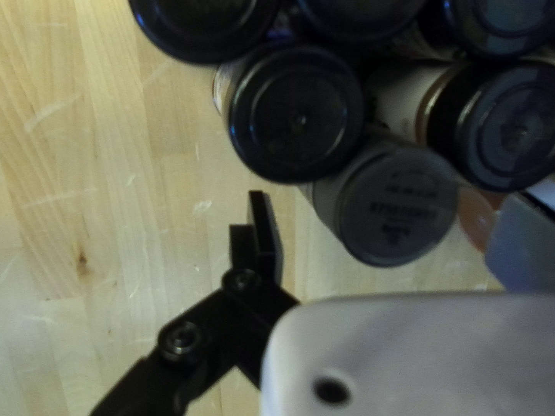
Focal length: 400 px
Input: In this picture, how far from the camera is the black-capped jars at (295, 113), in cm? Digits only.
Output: 12.4
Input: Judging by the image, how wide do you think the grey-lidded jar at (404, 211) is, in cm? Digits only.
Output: 4.1
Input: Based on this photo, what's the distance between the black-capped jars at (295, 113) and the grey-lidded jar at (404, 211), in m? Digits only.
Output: 0.050
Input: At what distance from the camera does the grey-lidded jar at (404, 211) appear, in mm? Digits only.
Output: 135
